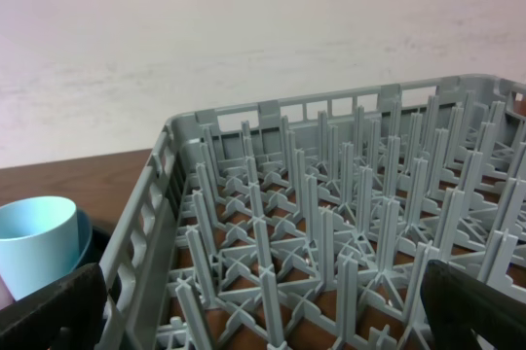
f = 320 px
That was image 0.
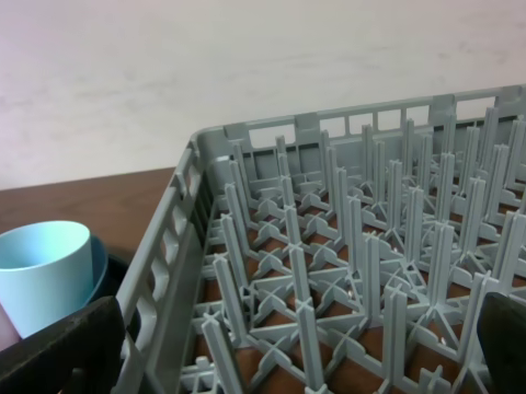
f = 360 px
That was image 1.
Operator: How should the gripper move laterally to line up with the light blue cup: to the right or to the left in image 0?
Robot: left
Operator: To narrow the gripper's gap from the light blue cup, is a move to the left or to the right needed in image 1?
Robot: left
